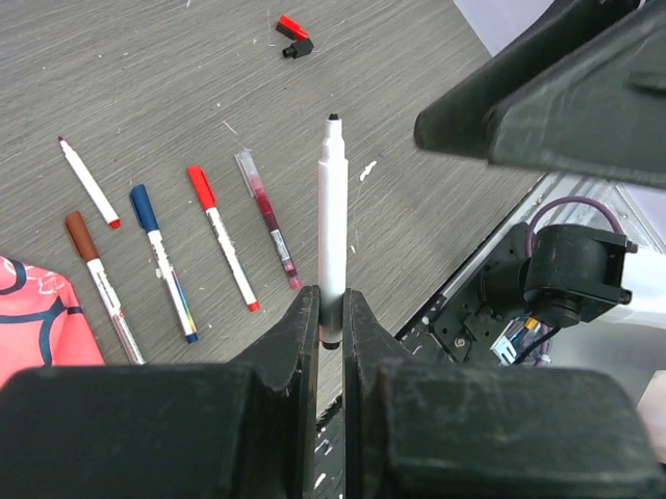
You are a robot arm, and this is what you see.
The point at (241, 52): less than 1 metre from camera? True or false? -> true
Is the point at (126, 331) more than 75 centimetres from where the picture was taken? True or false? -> false
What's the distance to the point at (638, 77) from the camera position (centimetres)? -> approximately 9.6 centimetres
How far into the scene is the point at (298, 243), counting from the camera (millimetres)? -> approximately 400 millimetres
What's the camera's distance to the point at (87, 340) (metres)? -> approximately 0.308 metres
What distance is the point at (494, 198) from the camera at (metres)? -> approximately 0.512 metres
